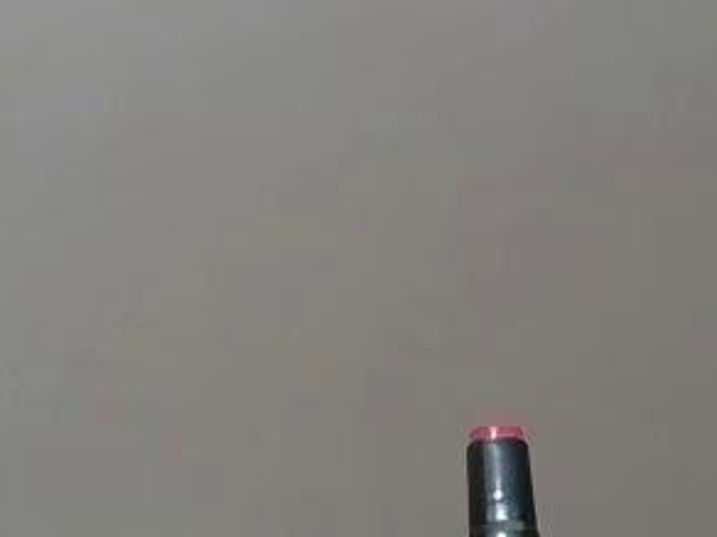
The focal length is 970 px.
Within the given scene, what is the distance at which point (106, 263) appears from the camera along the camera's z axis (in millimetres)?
401

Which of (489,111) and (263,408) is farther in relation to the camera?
(263,408)

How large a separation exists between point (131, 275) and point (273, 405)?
0.082 meters

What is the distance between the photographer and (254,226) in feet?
1.203

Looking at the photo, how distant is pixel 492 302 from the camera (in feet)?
1.041

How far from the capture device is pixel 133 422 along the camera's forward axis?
389mm

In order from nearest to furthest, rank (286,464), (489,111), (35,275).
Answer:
(489,111)
(286,464)
(35,275)

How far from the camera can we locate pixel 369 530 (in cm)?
33.4

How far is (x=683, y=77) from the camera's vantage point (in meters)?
0.291

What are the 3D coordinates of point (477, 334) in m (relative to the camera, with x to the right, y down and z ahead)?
(0.040, 0.022, 0.319)

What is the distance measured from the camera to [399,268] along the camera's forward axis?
0.336 meters

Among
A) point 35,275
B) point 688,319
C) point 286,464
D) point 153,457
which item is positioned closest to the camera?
point 688,319

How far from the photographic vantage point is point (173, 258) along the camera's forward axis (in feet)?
1.261

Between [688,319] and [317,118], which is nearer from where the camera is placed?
[688,319]

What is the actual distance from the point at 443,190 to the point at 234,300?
0.303 feet

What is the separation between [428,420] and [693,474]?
0.091 metres

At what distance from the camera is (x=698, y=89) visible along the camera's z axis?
28.8 cm

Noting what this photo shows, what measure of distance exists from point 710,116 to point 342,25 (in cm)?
13.4

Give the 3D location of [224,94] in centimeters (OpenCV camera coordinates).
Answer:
(-4.8, -6.3, 37.7)

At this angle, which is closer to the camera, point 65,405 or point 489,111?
point 489,111

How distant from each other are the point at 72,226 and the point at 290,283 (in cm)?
10.6

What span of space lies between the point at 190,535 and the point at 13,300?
0.420ft

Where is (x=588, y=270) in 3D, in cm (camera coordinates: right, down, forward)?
(7.2, 0.1, 30.1)
